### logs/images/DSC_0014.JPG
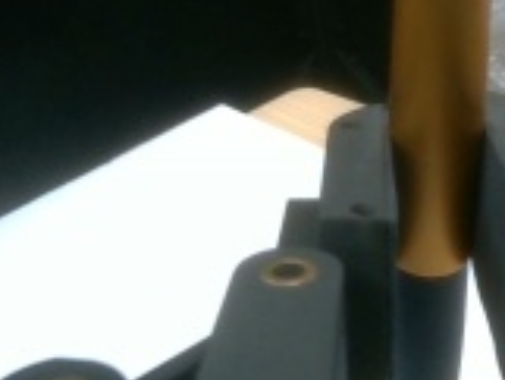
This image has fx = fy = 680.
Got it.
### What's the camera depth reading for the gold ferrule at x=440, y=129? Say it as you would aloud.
Three inches

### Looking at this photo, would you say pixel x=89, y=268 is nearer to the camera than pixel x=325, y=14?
Yes

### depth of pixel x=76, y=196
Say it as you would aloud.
Twenty-three inches

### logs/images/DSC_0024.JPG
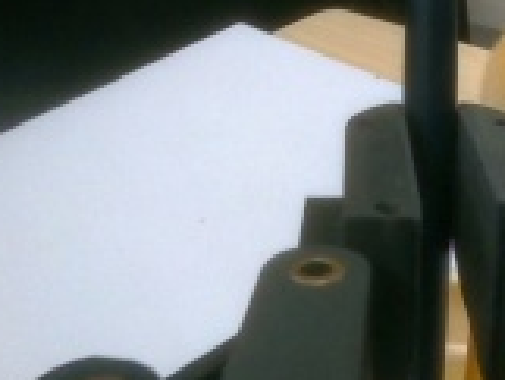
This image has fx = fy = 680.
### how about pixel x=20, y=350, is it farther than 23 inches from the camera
No

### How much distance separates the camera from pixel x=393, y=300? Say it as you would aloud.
Three inches

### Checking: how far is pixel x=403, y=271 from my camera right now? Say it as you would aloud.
Three inches

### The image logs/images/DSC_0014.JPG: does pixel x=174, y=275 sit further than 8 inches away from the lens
Yes

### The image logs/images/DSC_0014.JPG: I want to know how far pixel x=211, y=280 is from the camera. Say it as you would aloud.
Eighteen inches

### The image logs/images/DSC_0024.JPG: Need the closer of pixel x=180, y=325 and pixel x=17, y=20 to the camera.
Pixel x=180, y=325

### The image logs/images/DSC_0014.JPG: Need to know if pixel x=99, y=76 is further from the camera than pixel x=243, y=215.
Yes

